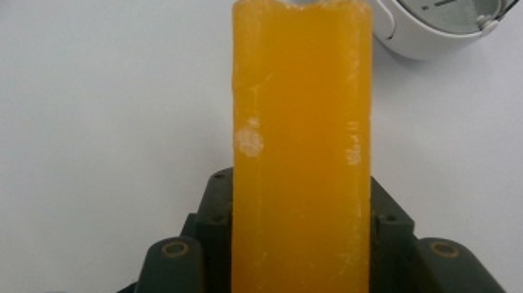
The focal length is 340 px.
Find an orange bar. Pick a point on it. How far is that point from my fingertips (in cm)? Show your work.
Where the fingertips would meet: at (286, 195), depth ~ 11.2 cm
Orange bar: at (303, 45), depth ~ 7.3 cm
Ahead = object depth - fingertip depth = 7.3 - 11.2 = -3.9 cm
Right of the fingertips ~ 0.0 cm
Down from the fingertips ~ -3.5 cm
Straight-line distance = sqrt(ahead**2 + right**2 + down**2) = sqrt((-3.9)**2 + 0.0**2 + (-3.5)**2) = 5.2 cm
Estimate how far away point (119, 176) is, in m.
0.203
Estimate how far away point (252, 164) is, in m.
0.074
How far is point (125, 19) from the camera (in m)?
0.225
